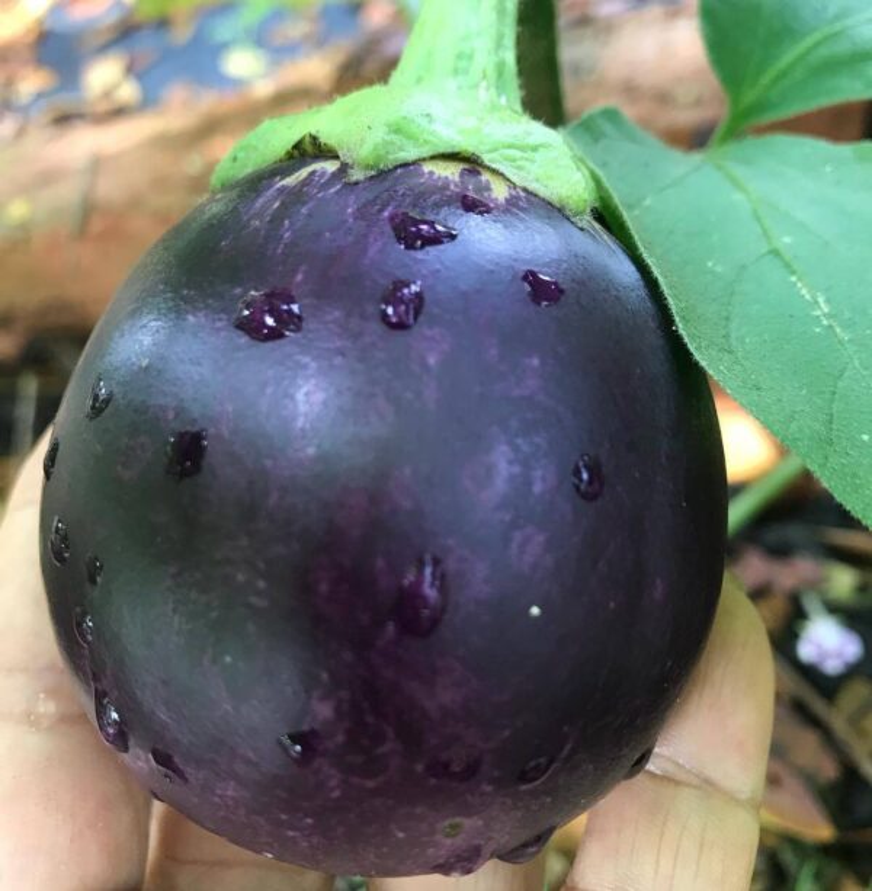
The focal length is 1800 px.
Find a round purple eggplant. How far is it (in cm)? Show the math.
Location: (384, 515)
Endpoints: (372, 869), (396, 172)
Size in pixels = √((396 − 372)² + (869 − 172)²) = 697 px
True size ≈ 8.0 cm
Distance from the camera = focal length × true size / size in pixels = 1800 × 8.0 / 697 = 20.7 cm
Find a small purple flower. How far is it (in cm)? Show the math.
Location: (829, 646)
Endpoints: (800, 634), (862, 657)
Size in pixels = √((862 − 800)² + (657 − 634)²) = 66 px
True size ≈ 1.3 cm
Distance from the camera = focal length × true size / size in pixels = 1800 × 1.3 / 66 = 35.5 cm
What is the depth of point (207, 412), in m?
0.204
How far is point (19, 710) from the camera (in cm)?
25.9
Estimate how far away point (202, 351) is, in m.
0.206
